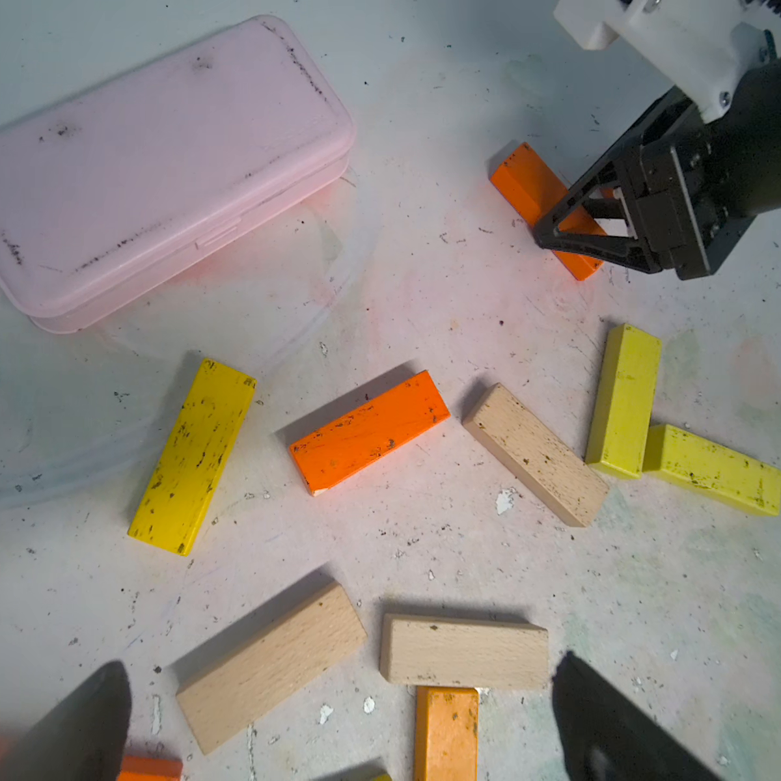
Question: the tan bar at (271,666), width
No need to be exact.
Answer: approx. 3 centimeters

Question: Camera-to-tan bar at (271,666) range? No need to be exact.
Answer: approx. 21 centimeters

